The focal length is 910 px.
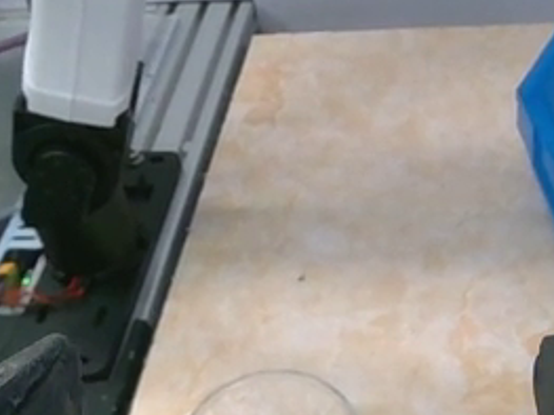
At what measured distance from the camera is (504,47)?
718mm

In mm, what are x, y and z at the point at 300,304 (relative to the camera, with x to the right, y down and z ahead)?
(15, 61, 570)

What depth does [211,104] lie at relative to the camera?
729 mm

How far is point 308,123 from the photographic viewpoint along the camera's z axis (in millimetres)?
694

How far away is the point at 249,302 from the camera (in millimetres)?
580

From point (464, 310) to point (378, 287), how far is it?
0.057 meters

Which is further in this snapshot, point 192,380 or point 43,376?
point 192,380

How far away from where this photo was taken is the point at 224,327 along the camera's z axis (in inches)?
22.39

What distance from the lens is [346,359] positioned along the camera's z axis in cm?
53.4

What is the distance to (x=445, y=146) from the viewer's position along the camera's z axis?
648mm

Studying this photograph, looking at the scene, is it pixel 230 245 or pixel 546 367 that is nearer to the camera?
pixel 546 367

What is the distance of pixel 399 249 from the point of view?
0.587m

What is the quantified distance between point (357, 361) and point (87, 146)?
197 millimetres

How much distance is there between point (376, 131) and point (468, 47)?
0.120m

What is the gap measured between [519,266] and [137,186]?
0.272 meters

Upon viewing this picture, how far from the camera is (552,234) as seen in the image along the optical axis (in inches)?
22.51

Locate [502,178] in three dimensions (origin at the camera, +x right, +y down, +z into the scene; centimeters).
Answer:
(15.4, -2.0, 61.5)

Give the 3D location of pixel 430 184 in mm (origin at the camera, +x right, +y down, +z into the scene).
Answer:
(106, -16, 623)

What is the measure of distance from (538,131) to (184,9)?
15.31 inches

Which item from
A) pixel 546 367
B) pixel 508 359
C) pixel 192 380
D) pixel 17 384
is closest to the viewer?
pixel 17 384

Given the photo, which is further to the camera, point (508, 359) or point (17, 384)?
point (508, 359)

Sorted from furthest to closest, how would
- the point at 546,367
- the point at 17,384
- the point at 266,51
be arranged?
the point at 266,51
the point at 546,367
the point at 17,384

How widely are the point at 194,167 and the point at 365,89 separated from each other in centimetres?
14.7
